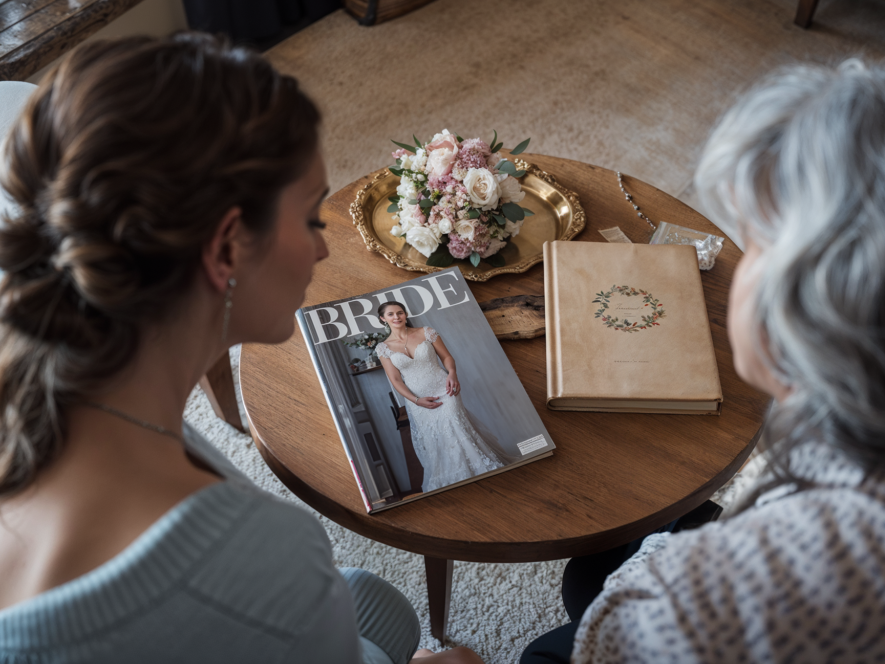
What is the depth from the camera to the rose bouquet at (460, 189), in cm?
131.0
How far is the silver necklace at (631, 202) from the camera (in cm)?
147.0
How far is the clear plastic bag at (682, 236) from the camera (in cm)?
137.4
